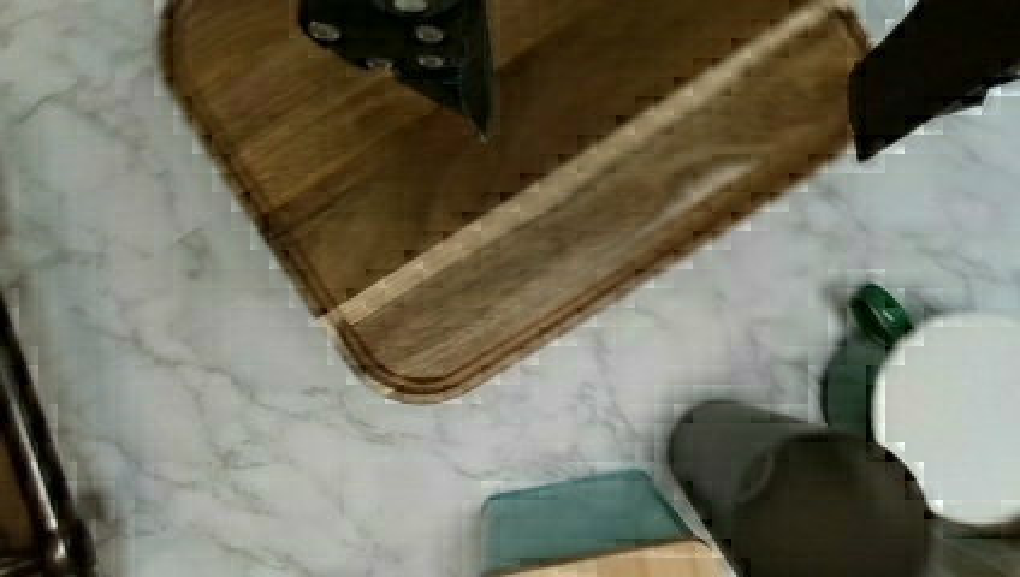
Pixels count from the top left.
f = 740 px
### With the gripper at the image centre, which of its sides is less likely to bump the handle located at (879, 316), left or right?
left

### Should a planner that only sees the left half of the picture be able to grasp the handle?
no

